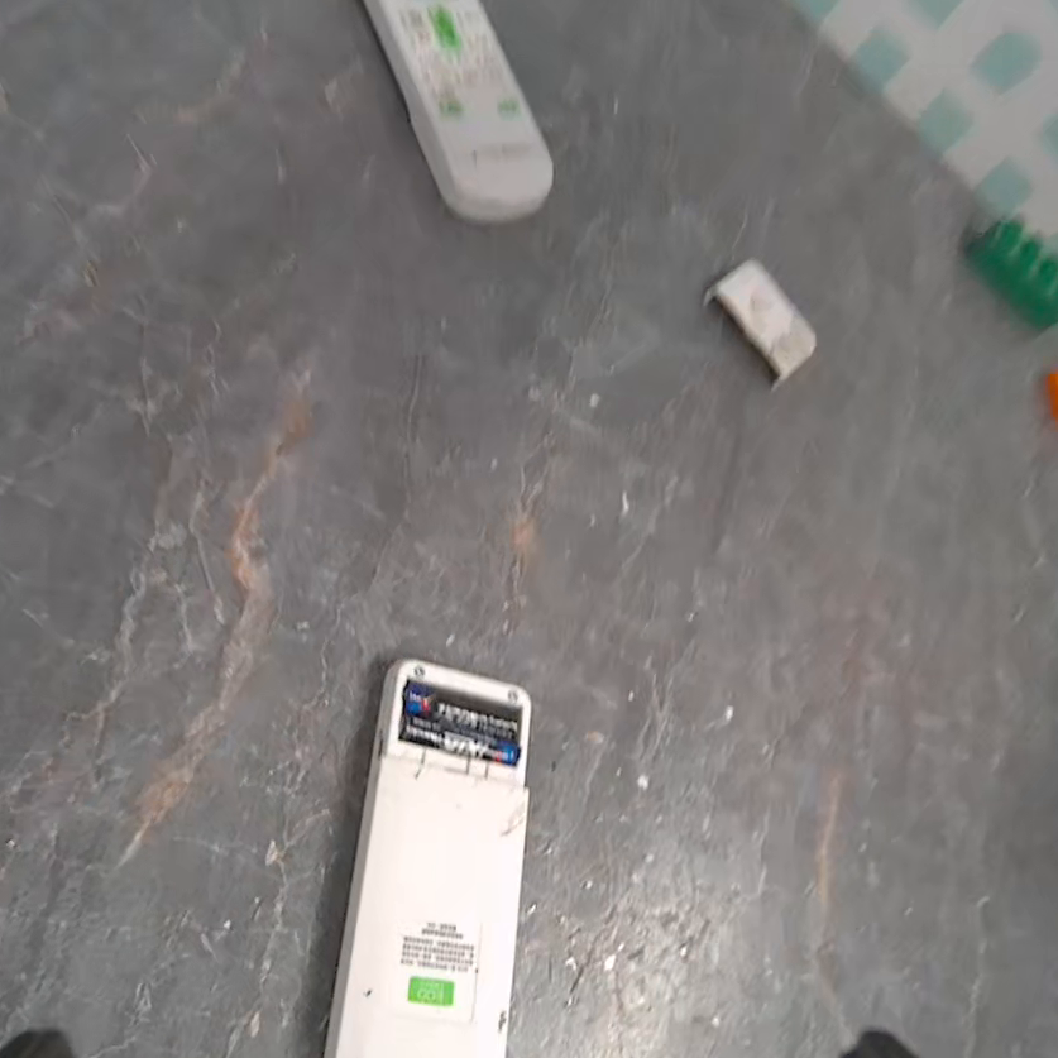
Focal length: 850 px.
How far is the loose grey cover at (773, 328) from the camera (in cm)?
40.7
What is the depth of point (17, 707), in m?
0.265
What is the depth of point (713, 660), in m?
0.363
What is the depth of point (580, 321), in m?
0.395
